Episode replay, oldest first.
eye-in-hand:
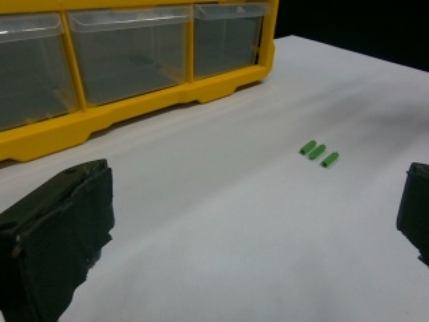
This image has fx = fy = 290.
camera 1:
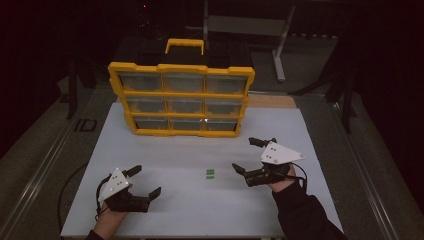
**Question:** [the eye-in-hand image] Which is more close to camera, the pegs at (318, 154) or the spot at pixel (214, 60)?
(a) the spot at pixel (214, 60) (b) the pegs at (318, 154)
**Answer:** (b) the pegs at (318, 154)

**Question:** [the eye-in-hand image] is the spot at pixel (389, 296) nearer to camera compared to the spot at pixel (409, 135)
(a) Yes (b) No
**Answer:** (a) Yes

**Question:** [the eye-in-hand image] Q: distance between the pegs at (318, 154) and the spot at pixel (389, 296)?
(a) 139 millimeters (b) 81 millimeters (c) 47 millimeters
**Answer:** (a) 139 millimeters

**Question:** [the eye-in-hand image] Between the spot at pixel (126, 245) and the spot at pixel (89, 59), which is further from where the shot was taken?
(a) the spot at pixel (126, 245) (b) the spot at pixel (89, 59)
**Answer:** (b) the spot at pixel (89, 59)

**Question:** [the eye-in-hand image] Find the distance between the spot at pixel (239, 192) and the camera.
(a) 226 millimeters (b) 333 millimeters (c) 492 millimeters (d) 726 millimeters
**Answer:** (a) 226 millimeters

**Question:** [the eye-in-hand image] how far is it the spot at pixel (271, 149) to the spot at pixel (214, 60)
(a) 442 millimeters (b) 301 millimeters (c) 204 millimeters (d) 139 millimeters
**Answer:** (d) 139 millimeters

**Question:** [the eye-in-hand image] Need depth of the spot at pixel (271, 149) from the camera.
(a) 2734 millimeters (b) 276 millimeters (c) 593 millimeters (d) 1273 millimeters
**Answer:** (b) 276 millimeters

